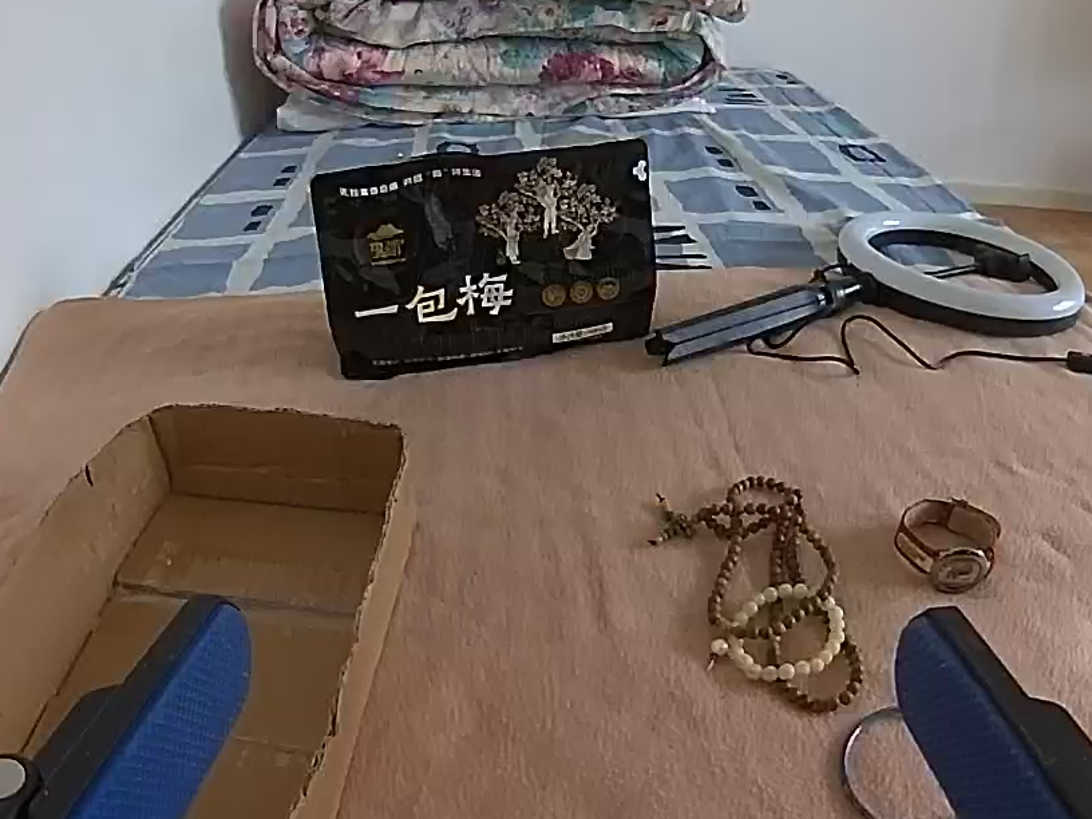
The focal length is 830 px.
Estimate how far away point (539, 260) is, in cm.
57.6
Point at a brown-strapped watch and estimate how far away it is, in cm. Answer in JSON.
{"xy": [952, 539], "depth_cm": 43.0}
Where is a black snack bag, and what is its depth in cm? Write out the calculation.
Pixel: (454, 256)
Opposite edges: (323, 277), (651, 229)
Size in the image = √((651 − 323)² + (277 − 229)²) = 331 px
True size ≈ 23.3 cm
Depth = focal length × true size ÷ size in the image = 830 × 23.3 ÷ 331 = 58.4 cm
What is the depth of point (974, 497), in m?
0.46
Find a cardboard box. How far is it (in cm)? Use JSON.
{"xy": [283, 515], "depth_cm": 44.2}
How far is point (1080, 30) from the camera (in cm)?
163.3
